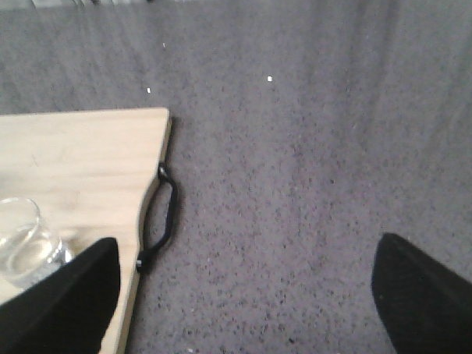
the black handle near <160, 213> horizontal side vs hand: Left
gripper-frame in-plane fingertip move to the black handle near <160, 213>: 8.2cm to the left and 9.9cm down
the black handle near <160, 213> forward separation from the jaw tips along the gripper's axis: 21.4cm
